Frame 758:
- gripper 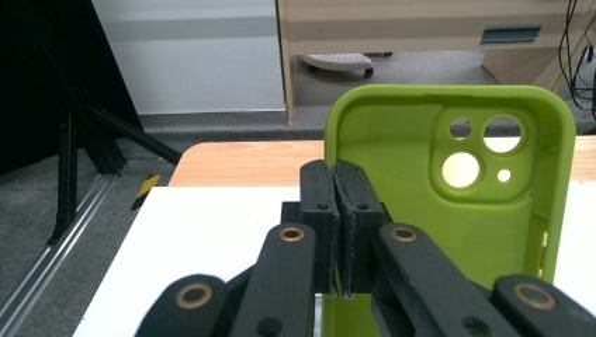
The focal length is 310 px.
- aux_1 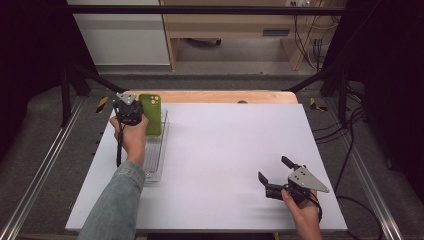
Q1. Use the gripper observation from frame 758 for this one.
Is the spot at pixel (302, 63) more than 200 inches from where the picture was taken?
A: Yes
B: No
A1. B: No

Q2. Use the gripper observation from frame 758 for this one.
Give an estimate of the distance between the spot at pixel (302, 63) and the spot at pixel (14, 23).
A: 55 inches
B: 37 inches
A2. A: 55 inches

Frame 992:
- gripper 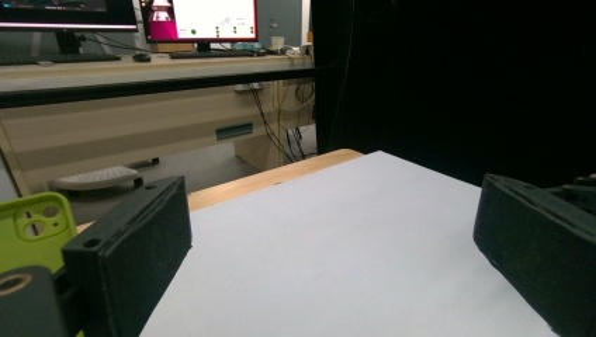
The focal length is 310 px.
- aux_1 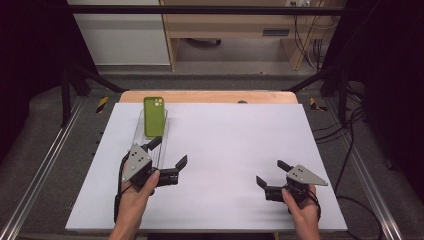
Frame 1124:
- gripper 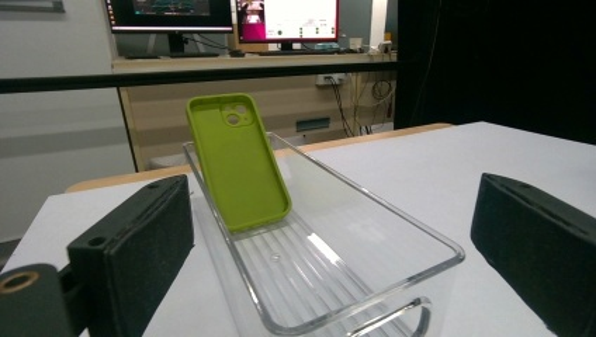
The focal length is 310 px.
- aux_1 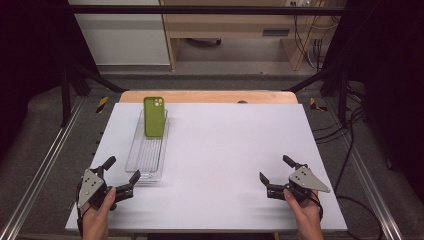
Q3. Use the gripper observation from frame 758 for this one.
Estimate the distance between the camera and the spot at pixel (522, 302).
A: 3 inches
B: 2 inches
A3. B: 2 inches

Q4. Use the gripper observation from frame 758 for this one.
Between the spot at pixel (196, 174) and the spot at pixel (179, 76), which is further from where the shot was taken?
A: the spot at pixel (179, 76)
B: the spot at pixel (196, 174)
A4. A: the spot at pixel (179, 76)

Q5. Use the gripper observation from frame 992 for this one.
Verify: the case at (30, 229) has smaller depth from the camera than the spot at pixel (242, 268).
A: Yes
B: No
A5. A: Yes

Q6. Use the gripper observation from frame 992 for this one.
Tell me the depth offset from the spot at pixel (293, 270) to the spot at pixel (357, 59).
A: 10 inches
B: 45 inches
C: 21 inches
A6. B: 45 inches

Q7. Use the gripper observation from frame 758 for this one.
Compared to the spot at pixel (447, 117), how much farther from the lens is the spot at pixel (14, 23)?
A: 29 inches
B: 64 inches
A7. A: 29 inches

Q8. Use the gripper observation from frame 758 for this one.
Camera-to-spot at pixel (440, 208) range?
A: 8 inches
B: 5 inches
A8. B: 5 inches

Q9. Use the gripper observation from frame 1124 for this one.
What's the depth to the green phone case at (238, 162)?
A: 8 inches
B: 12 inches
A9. B: 12 inches

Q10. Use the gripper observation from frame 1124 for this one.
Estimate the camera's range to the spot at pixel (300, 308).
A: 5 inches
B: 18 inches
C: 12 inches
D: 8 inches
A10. D: 8 inches

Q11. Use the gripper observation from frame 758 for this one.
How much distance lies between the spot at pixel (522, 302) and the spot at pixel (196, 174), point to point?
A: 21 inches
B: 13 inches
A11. B: 13 inches

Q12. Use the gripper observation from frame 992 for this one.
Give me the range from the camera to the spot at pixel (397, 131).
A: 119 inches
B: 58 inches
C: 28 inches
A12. B: 58 inches

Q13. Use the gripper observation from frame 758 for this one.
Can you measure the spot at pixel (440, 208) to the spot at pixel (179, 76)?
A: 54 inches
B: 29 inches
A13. A: 54 inches

